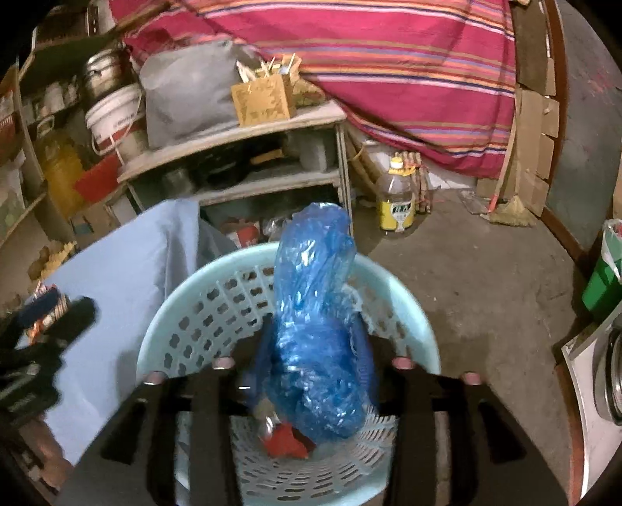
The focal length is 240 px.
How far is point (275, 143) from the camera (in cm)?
78.4
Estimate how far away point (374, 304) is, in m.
0.22
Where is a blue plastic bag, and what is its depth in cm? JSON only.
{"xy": [314, 385], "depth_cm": 8.5}
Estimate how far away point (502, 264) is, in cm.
77.2
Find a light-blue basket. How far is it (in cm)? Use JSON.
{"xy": [219, 306], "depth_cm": 25.6}
